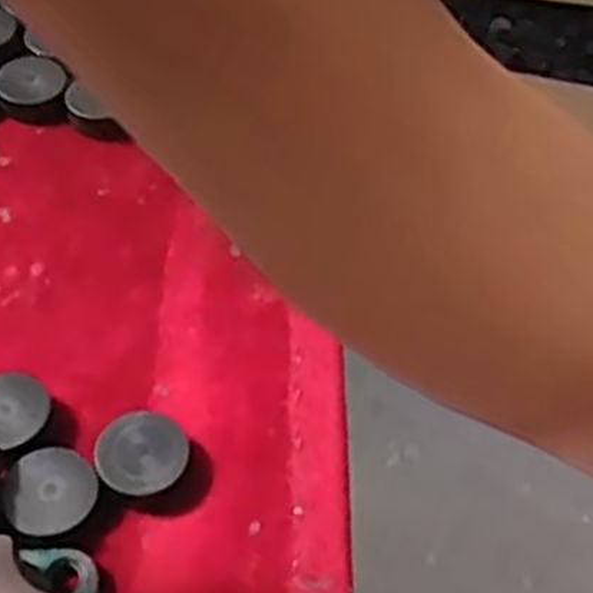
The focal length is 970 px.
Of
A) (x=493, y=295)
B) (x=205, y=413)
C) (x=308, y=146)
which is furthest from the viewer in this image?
(x=205, y=413)

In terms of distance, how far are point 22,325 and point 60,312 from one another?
16mm

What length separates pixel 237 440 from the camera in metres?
0.374

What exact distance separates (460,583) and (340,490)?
0.739 meters

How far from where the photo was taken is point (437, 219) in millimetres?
212

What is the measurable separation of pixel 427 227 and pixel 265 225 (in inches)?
1.40

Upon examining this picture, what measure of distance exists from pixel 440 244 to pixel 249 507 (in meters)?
0.172

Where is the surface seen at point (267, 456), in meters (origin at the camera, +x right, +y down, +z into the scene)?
(-0.011, 0.060, 0.370)

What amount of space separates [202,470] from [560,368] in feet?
0.509

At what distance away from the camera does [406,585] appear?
3.472ft

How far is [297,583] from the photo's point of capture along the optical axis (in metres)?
0.342

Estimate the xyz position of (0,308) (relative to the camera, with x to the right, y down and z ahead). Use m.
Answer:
(-0.122, 0.005, 0.404)

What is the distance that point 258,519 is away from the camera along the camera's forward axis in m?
0.356

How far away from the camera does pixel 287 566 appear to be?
1.136 ft

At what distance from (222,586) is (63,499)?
63 millimetres

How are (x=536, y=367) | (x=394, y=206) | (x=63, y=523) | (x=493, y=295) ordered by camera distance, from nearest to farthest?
(x=394, y=206) < (x=493, y=295) < (x=536, y=367) < (x=63, y=523)

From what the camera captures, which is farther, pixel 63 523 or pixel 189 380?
pixel 189 380

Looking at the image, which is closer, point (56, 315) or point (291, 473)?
point (291, 473)

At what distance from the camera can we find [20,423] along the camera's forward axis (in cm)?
35.6

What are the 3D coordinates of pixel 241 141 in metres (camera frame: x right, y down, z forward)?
(-0.010, -0.030, 0.184)

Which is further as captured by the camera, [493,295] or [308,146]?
[493,295]

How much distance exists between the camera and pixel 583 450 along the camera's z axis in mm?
305

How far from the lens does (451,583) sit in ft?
3.447
